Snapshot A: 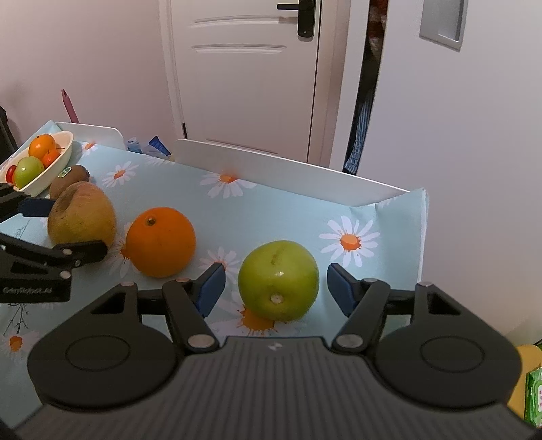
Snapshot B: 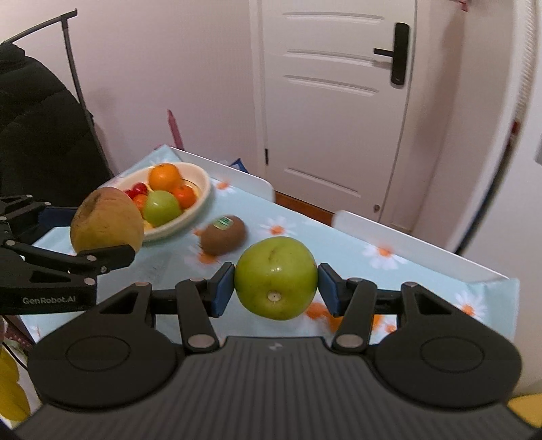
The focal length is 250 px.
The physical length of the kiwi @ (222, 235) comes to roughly 6.8 centimeters.
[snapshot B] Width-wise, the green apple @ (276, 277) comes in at 4.4 centimeters.
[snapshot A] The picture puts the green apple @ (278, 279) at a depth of 13.7 centimeters.
